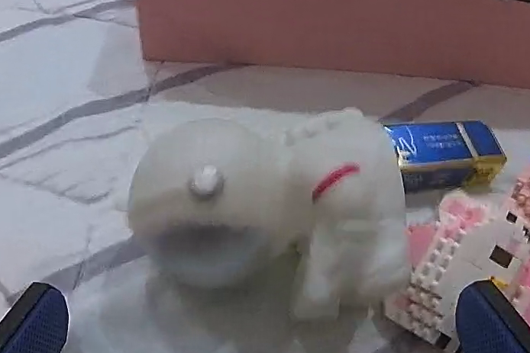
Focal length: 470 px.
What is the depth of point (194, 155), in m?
0.10
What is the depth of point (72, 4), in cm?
20.7
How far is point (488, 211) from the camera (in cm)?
11.6
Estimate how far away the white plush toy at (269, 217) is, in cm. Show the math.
Physical size: about 6.0 cm
Edges: (131, 228), (404, 208)
Size in the image = sqrt((404 - 131)^2 + (228 - 208)^2) = 274 px
Distance from the camera = focal length * physical size / size in the image = 470 * 6.0 / 274 = 10.3 cm
